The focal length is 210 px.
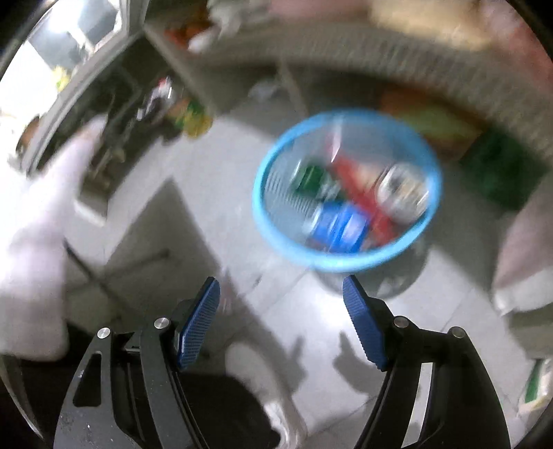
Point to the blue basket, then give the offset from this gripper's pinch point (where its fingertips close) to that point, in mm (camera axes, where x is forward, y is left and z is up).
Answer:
(263,207), offset (162, 28, 63)

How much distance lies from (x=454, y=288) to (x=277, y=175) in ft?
1.34

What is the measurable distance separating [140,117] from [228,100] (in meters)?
0.50

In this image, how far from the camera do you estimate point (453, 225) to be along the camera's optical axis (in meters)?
0.35

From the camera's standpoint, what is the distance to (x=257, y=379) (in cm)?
33.7

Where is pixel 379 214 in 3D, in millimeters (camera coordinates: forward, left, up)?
(205, -101, 13)

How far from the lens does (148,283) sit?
0.65 m

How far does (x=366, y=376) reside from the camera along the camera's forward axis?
0.32m

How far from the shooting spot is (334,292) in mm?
416

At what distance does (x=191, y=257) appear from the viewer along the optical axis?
0.61 metres

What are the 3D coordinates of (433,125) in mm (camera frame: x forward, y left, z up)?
(312, -305, 204)

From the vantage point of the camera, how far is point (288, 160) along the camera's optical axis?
0.34 metres

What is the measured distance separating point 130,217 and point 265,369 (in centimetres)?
102.7

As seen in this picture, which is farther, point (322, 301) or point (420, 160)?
point (322, 301)

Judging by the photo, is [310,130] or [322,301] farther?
[322,301]

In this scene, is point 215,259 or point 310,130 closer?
point 310,130

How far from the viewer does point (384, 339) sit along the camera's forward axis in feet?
0.23

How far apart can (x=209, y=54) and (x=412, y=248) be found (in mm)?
782
